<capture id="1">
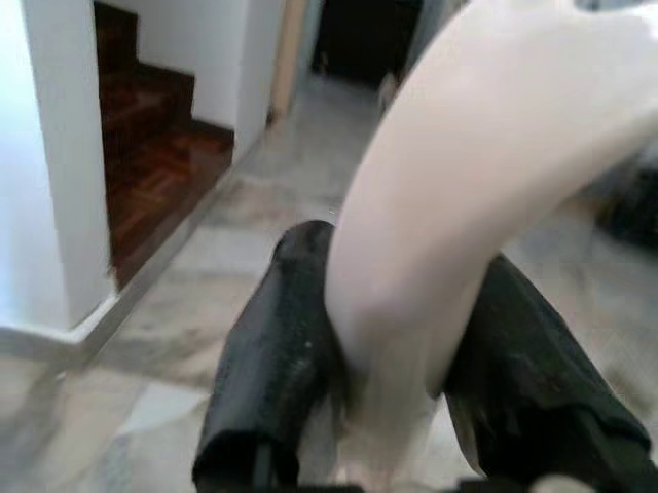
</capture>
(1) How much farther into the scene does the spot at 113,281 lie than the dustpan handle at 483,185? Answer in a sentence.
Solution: From the viewpoint, the spot at 113,281 is farther than the dustpan handle at 483,185 by approximately 88.3 cm.
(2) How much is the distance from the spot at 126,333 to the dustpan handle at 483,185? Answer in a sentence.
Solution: The distance separating the spot at 126,333 and the dustpan handle at 483,185 is roughly 109.7 cm.
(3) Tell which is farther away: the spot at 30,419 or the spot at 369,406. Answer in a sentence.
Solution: Of the spot at 30,419 and the spot at 369,406, the one with the larger depth is the spot at 30,419.
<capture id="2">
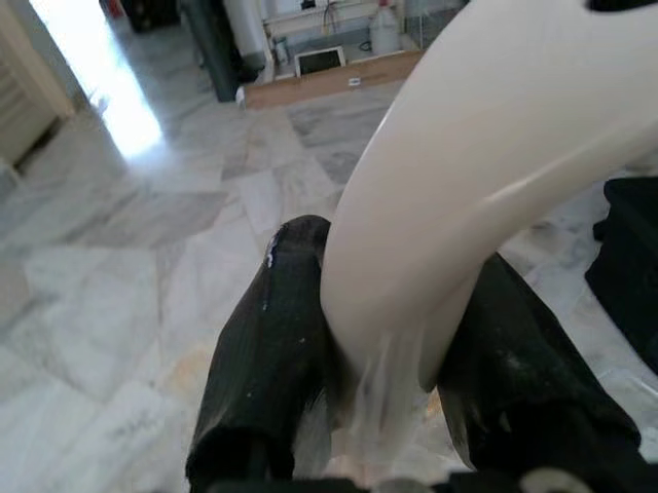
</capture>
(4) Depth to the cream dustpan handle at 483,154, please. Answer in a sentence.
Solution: In this image, the depth of the cream dustpan handle at 483,154 is roughly 6.8 cm.
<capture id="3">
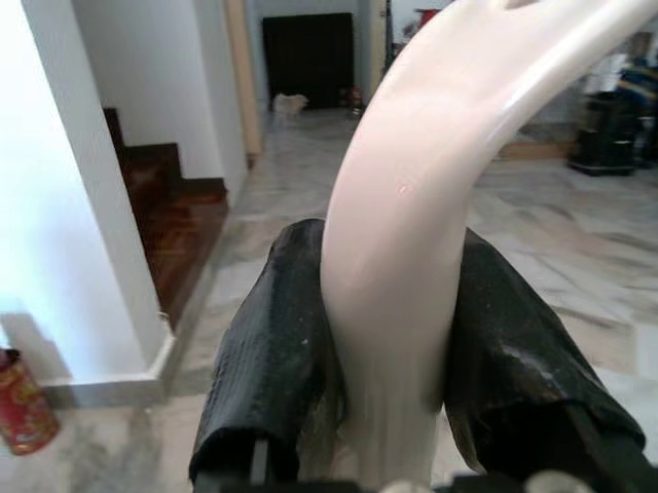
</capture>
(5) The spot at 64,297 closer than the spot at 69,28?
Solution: no
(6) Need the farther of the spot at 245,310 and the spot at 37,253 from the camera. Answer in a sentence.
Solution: Comparing the spot at 37,253 and the spot at 245,310, the more distant object is the spot at 37,253.
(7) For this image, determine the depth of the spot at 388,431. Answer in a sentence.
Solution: Relative to the camera, the spot at 388,431 sits at a depth of 7.1 cm.
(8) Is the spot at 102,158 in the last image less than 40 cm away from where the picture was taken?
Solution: no
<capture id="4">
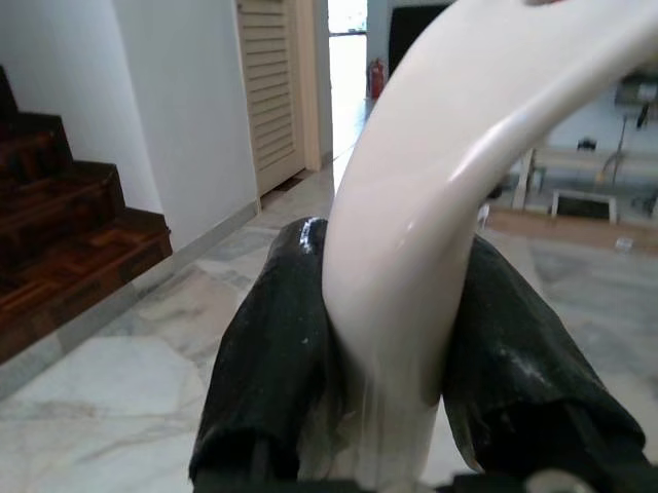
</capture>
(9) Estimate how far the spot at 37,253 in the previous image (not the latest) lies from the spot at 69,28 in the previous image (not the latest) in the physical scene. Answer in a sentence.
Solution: Measured point to point, the spot at 69,28 in the previous image (not the latest) and the spot at 37,253 in the previous image (not the latest) are 44.2 cm apart.
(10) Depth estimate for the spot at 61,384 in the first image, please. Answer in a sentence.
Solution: The camera sees the spot at 61,384 in the first image at a depth of 86.4 cm.
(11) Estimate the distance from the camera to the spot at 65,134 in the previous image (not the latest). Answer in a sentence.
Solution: The picture puts the spot at 65,134 in the previous image (not the latest) at a depth of 75.3 cm.
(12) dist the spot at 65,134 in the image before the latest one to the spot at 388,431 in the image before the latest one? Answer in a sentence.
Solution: Measured in 3D, the distance from the spot at 65,134 in the image before the latest one to the spot at 388,431 in the image before the latest one is 86.9 cm.
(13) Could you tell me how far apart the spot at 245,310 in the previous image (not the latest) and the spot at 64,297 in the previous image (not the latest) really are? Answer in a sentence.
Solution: The spot at 245,310 in the previous image (not the latest) and the spot at 64,297 in the previous image (not the latest) are 101.3 cm apart.
